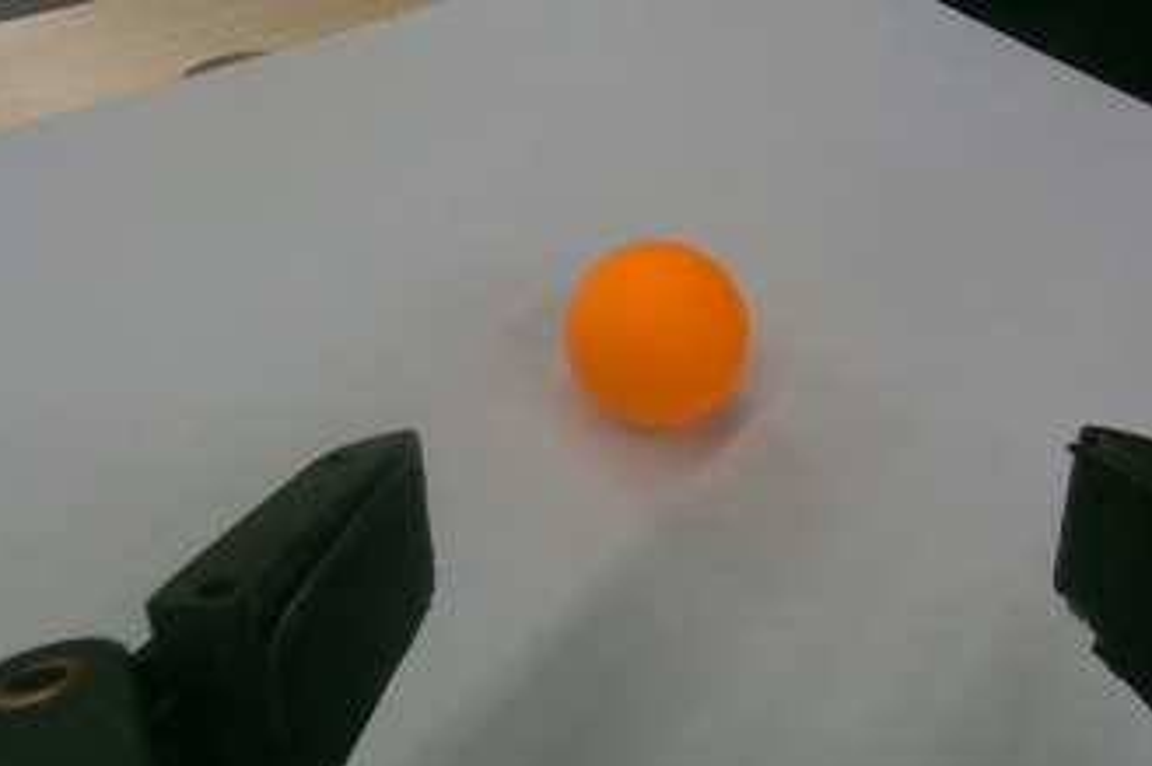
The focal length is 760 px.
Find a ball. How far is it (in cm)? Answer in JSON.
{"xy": [656, 330], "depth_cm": 14.9}
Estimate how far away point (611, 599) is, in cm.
14.8
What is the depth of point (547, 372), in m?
0.18
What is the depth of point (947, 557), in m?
0.16
